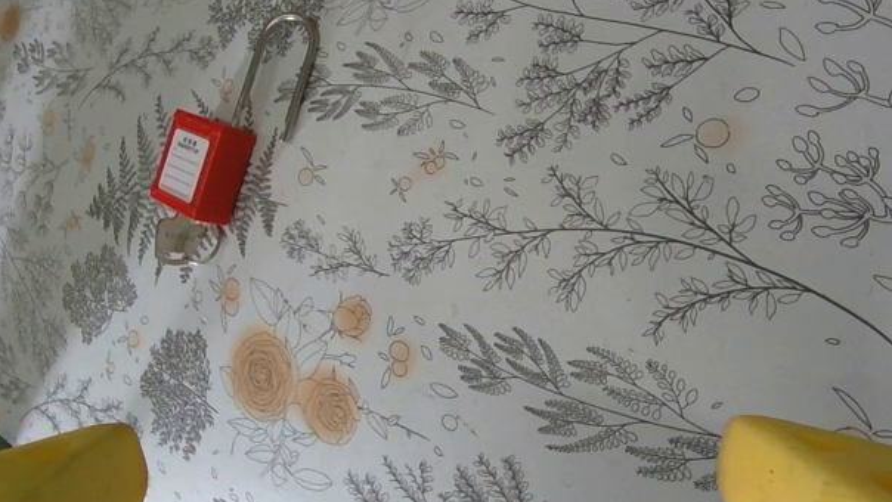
Query: does the padlock @ (203, 170) fall within 0.1 m of gripper tips
Result: no
